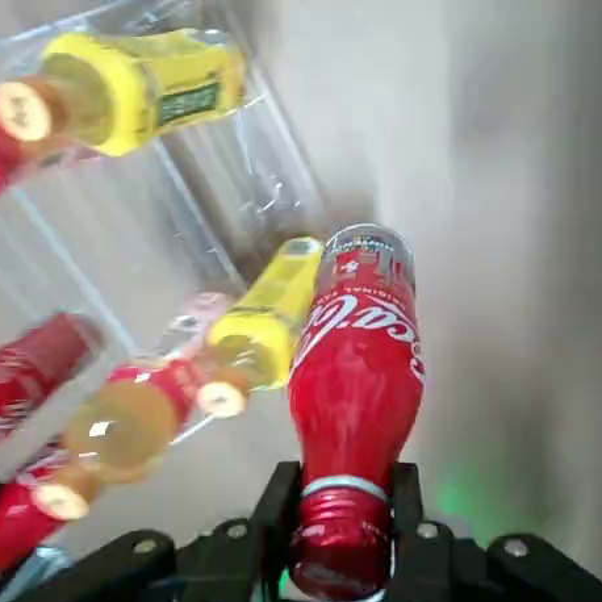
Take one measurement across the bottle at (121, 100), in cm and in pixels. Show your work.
True size ≈ 7.1 cm
Edge pixels: (119, 37), (123, 152)
Apparent size = √((123 − 119)² + (152 − 37)²) = 115 px
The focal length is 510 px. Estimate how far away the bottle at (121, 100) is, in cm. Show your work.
Depth = focal length × true size ÷ apparent size = 510 × 7.1 ÷ 115 = 31.5 cm
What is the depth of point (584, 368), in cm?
52.1
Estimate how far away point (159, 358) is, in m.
0.379
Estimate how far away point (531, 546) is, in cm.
10.0
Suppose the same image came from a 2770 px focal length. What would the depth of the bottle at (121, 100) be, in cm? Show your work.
Depth = focal length × true size ÷ apparent size = 2770 × 7.1 ÷ 115 = 171.0 cm
